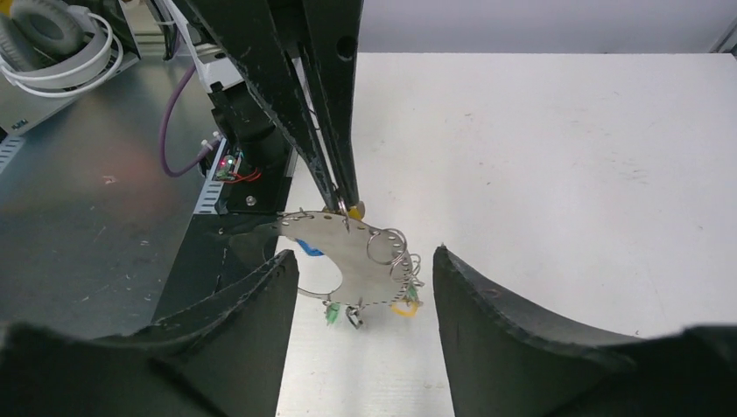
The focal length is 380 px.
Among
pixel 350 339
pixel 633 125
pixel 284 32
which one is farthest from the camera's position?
pixel 633 125

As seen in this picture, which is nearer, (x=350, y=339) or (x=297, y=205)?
(x=350, y=339)

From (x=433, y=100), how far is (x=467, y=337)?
559mm

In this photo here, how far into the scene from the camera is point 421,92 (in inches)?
24.52

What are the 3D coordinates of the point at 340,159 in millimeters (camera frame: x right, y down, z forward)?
(-12, -21, 167)

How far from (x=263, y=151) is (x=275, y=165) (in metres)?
0.029

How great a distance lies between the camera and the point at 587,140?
1.790 ft

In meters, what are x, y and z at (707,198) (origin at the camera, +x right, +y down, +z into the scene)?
(0.433, -0.012, 0.479)

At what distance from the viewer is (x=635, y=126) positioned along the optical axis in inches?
21.81

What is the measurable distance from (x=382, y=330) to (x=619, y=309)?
261 mm

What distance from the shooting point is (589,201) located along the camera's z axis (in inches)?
19.16

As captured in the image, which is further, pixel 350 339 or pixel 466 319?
pixel 350 339

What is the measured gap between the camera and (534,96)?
60.1cm

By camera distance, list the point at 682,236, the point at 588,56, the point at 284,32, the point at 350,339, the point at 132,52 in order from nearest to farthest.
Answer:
1. the point at 284,32
2. the point at 350,339
3. the point at 682,236
4. the point at 588,56
5. the point at 132,52

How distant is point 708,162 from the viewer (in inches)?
20.11

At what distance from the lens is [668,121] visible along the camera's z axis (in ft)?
1.825

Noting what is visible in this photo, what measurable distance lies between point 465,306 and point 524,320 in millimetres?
21

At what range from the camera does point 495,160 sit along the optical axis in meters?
0.534

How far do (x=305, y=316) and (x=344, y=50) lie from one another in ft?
1.138

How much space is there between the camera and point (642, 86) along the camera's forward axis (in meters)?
0.602

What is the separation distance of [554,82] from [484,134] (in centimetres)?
17.2

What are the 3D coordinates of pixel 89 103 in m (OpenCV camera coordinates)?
(-0.491, -0.185, 0.660)

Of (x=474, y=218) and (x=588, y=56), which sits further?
(x=588, y=56)
